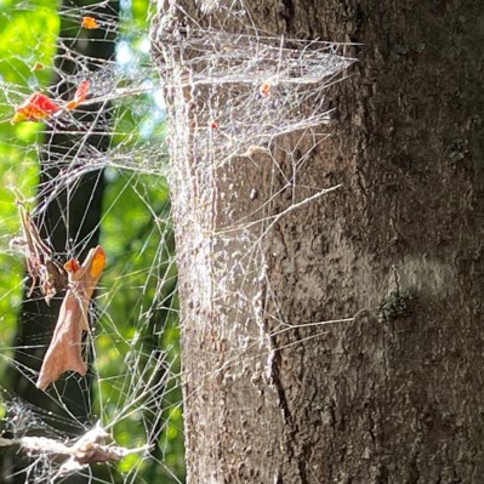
Taking its longest dimension, the orange leaf at <72, 322> measures about 58 millimetres.
The estimated distance from the debris in web at <74, 450> to the orange leaf at <72, 322> is 54 millimetres.
